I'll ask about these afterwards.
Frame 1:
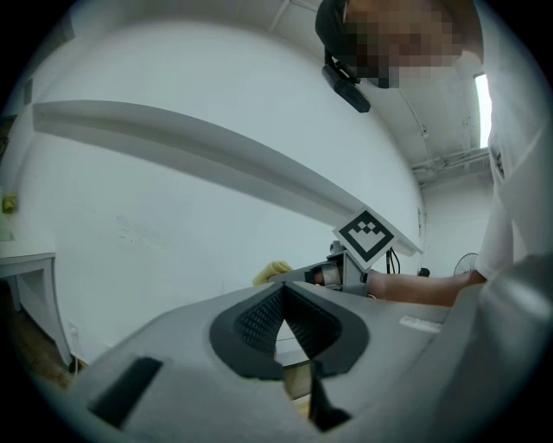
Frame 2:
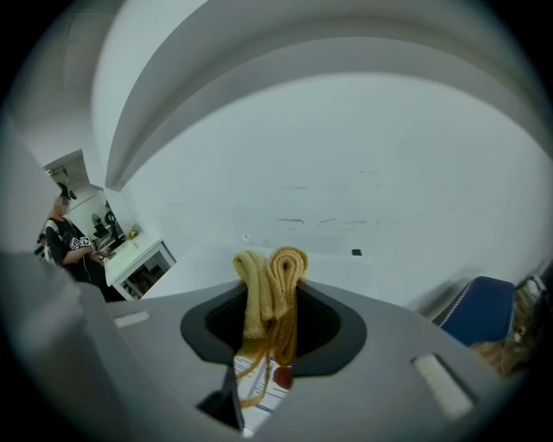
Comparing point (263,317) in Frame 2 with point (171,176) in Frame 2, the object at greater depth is point (171,176) in Frame 2.
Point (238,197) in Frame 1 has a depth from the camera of 57.2 centimetres.
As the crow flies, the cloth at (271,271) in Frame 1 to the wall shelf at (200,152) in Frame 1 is 61.7 centimetres.
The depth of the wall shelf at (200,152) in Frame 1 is 51.2 centimetres.
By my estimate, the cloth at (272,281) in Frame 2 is 8.6 centimetres from the camera.
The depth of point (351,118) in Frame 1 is 84.5 centimetres.
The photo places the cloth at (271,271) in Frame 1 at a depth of 19.3 centimetres.
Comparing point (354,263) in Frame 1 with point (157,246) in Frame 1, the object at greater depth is point (157,246) in Frame 1.
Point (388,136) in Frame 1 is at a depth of 133.6 centimetres.
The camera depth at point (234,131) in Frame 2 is 30.7 centimetres.
